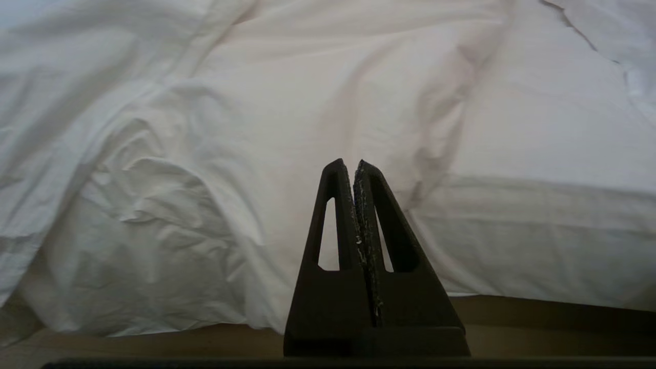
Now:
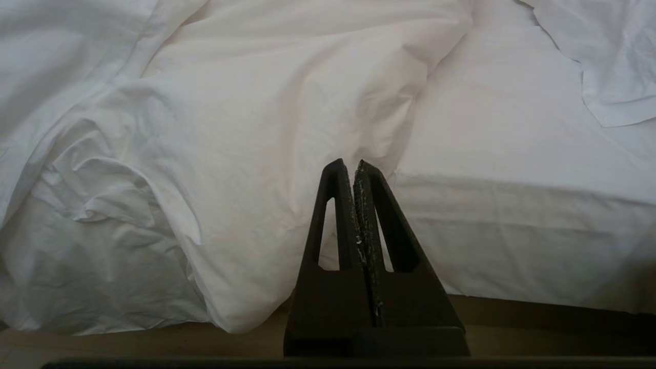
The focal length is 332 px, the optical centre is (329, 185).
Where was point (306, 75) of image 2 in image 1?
[362, 75]
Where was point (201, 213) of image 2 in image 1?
[262, 214]
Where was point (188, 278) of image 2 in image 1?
[228, 279]
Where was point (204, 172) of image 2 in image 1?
[264, 172]
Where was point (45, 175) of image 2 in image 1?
[95, 175]
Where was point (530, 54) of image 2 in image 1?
[568, 55]
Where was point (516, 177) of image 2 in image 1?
[570, 177]
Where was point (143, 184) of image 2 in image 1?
[196, 184]
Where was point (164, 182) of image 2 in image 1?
[221, 182]
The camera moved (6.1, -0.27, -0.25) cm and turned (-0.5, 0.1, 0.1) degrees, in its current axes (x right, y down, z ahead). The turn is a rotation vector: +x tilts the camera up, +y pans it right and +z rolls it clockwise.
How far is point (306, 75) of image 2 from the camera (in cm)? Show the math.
Same point in image 1: (362, 75)
Lens distortion: small
Without the rotation = (362, 75) rotated by (0.5, -0.1, -0.1) degrees = (361, 72)
Parallax in x = 361 - 306 = 55 px
Pixels from centre = 361 - 329 = 32 px
Depth = (focal length * move right - pixels from centre * move ahead) / parallax = (332 * 6.1 - 32 * (-0.25)) / 55 = (2025.2 - (-8)) / 55 = 2033.2 / 55 = 37.0 cm
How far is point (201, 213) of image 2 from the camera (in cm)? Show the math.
Same point in image 1: (262, 214)
Lens distortion: small
Without the rotation = (262, 214) rotated by (0.5, -0.1, -0.1) degrees = (261, 211)
Parallax in x = 261 - 201 = 60 px
Pixels from centre = 261 - 329 = -68 px
Depth = (focal length * move right - pixels from centre * move ahead) / parallax = (332 * 6.1 - (-68) * (-0.25)) / 60 = (2025.2 - 17) / 60 = 2008.2 / 60 = 33.5 cm
